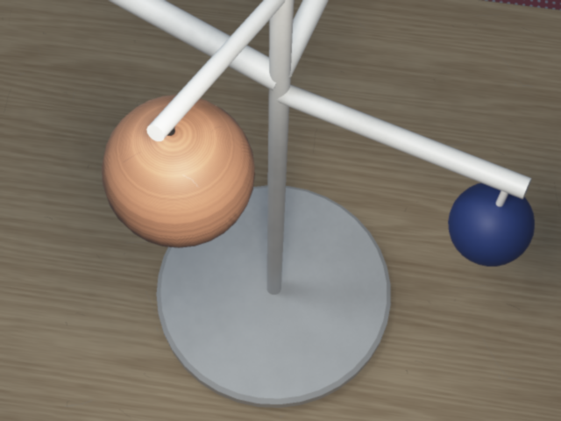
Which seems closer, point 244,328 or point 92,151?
point 244,328

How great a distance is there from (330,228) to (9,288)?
0.223 m

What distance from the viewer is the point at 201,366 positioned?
69.3 cm

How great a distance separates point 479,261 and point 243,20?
1.291 feet

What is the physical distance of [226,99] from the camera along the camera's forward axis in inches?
31.35

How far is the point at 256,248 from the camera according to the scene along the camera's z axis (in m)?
0.729

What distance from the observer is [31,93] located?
2.612 feet

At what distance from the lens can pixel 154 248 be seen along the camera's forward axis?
2.439 feet

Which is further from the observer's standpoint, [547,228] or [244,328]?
[547,228]

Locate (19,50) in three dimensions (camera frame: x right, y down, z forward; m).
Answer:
(-0.198, -0.121, 0.812)

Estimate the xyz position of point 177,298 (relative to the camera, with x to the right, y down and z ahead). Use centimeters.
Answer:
(-6.9, 5.9, 71.3)

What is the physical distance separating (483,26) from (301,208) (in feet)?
0.714

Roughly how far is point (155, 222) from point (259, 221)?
0.361m

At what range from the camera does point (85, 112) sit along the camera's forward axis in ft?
2.591

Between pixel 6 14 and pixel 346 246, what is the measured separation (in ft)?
1.068

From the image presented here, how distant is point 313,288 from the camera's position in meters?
0.717

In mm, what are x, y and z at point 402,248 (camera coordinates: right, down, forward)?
(85, 27, 746)

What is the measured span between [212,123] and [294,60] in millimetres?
108

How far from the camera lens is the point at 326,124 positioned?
78.8 cm

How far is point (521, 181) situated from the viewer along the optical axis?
458 millimetres
